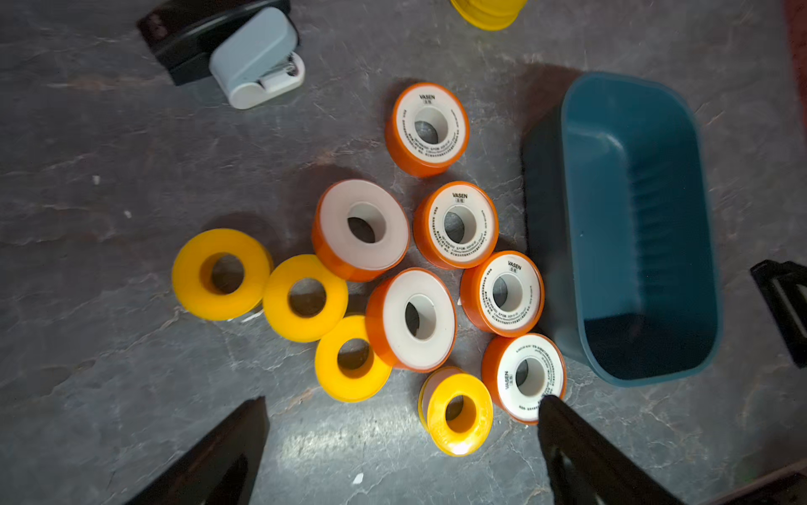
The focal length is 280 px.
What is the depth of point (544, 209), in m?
0.25
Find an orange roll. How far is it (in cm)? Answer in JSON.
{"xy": [511, 320], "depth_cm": 24.7}
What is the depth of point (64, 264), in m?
0.19
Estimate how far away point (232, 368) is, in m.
0.21
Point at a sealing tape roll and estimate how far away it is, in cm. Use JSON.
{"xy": [214, 306], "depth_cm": 18.7}
